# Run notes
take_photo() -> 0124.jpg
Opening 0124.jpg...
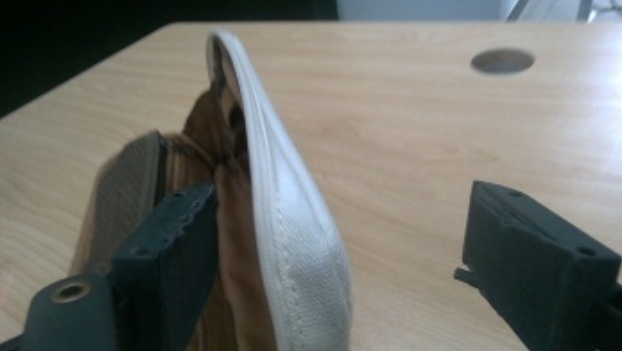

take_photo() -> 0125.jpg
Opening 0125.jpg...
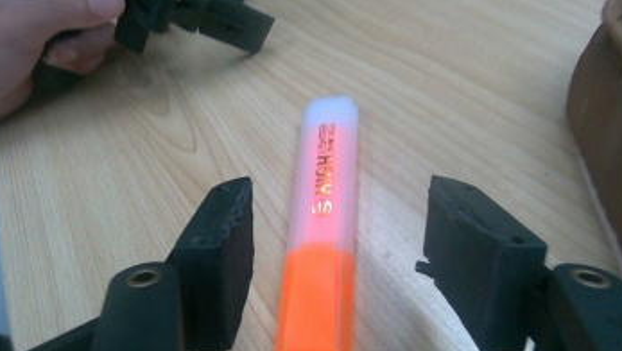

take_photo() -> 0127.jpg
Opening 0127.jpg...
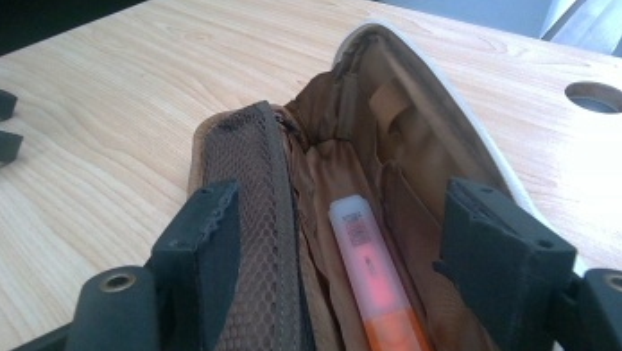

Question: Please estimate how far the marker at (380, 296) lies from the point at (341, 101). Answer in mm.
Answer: 132 millimetres

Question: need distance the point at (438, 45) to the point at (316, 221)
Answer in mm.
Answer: 273 millimetres

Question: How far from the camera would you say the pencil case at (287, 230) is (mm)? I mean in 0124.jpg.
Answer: 96 millimetres

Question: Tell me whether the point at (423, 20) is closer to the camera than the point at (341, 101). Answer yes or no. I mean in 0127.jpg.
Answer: no

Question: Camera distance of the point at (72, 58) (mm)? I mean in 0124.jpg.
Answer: 757 millimetres

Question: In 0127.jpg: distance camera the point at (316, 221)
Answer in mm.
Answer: 242 millimetres

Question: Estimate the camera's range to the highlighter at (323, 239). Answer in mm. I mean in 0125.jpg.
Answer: 140 millimetres

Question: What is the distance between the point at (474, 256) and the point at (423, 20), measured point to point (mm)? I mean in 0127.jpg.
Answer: 440 millimetres

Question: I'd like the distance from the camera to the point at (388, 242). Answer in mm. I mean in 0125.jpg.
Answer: 146 millimetres

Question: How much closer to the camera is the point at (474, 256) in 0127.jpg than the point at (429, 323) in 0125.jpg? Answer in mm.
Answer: 39 millimetres

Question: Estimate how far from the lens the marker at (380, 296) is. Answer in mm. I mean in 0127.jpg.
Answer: 194 millimetres

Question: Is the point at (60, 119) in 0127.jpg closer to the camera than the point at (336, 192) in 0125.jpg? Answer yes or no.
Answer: no

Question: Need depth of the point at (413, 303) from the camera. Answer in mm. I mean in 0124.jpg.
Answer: 185 millimetres

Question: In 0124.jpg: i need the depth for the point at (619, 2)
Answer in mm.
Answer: 1663 millimetres

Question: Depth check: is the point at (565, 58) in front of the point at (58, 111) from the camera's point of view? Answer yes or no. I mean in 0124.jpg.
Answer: yes

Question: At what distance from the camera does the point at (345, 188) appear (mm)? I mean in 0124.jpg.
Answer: 258 millimetres

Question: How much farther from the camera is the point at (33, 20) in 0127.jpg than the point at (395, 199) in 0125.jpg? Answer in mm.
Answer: 420 millimetres

